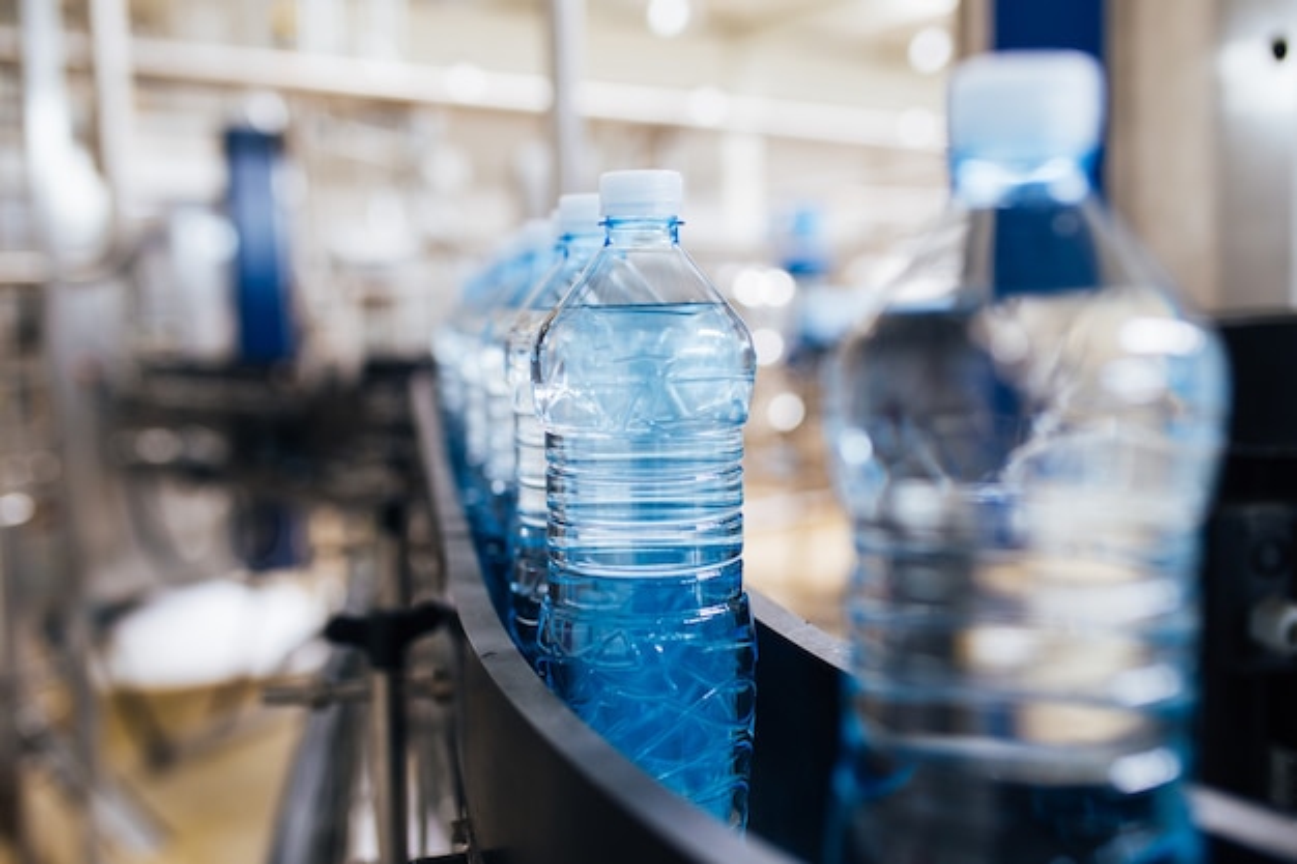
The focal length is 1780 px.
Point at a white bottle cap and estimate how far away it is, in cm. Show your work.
Location: (1026, 106)
Edge pixels: (949, 110), (1103, 100)
Size in the image = √((1103 - 949)² + (110 - 100)²) = 154 px
Real size ≈ 3.3 cm
Distance from the camera = focal length × real size / size in the image = 1780 × 3.3 / 154 = 38.1 cm
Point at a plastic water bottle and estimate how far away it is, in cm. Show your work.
Location: (651, 500)
Edge pixels: (626, 177), (670, 786)
Size in the image = √((670 - 626)² + (786 - 177)²) = 611 px
Real size ≈ 18.8 cm
Distance from the camera = focal length × real size / size in the image = 1780 × 18.8 / 611 = 54.8 cm
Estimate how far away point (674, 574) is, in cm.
51.9
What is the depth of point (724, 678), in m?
0.499
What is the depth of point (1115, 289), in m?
0.482
